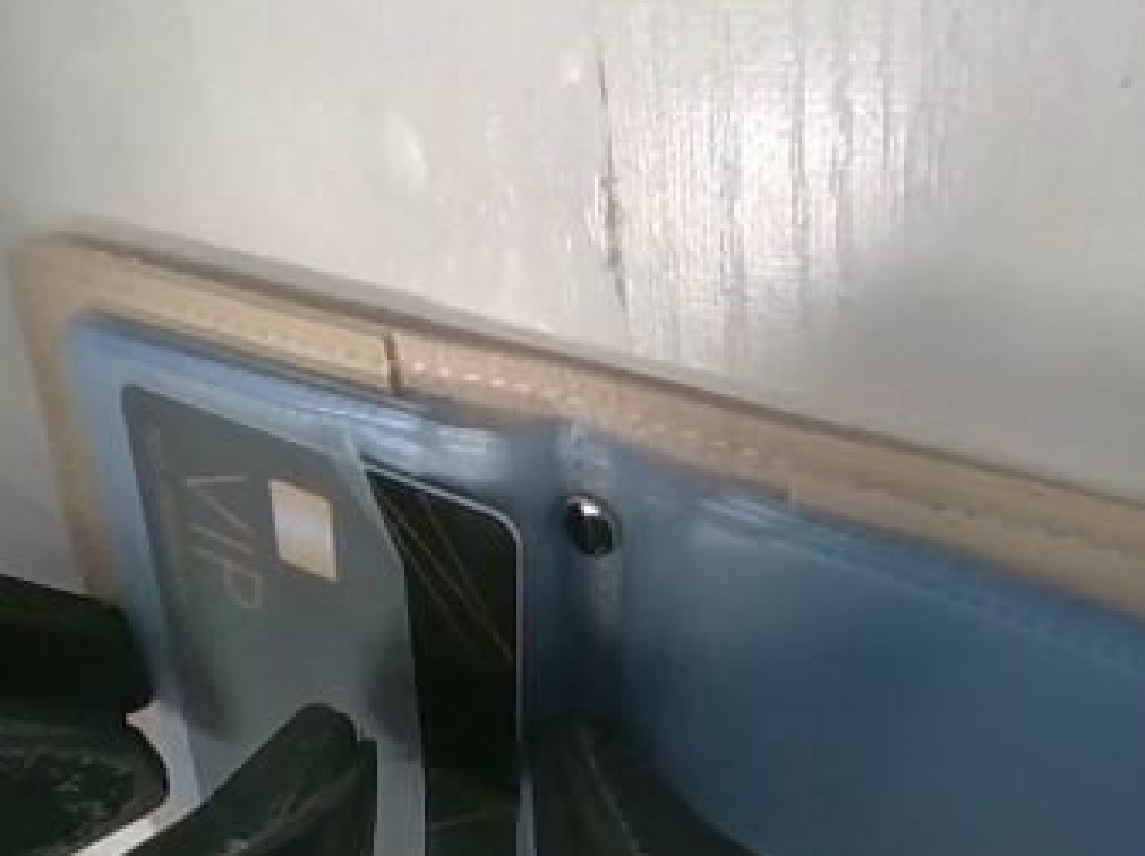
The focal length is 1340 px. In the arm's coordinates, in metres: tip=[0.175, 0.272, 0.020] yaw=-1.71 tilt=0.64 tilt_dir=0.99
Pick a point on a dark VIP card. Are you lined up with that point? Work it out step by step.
Dark VIP card: at (293, 609)
Where the gripper would land if lowered vertically: (463, 725)
Offset right in the picture ≈ -0.025 m
Offset up in the picture ≈ 0.006 m
Picture right, in the arm's axes = (cos(yaw), sin(yaw)) = (cos(-1.71), sin(-1.71)) = (-0.139, -0.990)
Picture up, in the arm's axes = (-sin(yaw), cos(yaw)) = (0.990, -0.139)
Move = offset right · picture right + offset up · picture up = -0.025 · (-0.139, -0.990) + 0.006 · (0.990, -0.139) = (0.009, 0.024) m
Goal = tip + move = (0.175, 0.272) + (0.009, 0.024) = (0.184, 0.296) m
Distance to move = √(0.009² + 0.024²) = 0.026 m
Lined up (within 0.02 m)? 0.026 ≥ 0.02, so no
